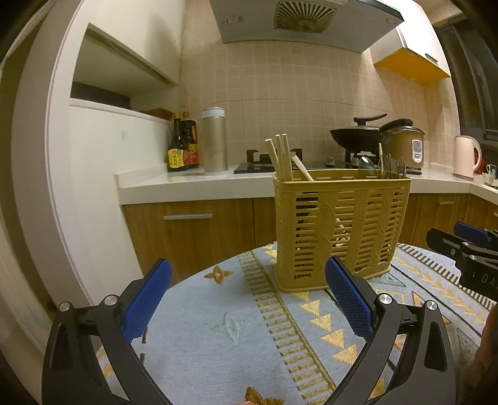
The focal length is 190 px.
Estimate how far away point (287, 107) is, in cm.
93.0
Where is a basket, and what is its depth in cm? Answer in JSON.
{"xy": [348, 214], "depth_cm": 19.1}
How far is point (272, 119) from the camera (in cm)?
95.4
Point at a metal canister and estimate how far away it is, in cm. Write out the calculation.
Pixel: (213, 138)
Endpoints: (201, 141), (226, 139)
Span in pixels = √((226 − 201)² + (141 − 139)²) = 25 px
True span ≈ 7.4 cm
Distance = focal length × true span ÷ span in pixels = 190 × 7.4 ÷ 25 = 56.2 cm
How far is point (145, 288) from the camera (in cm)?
7.8
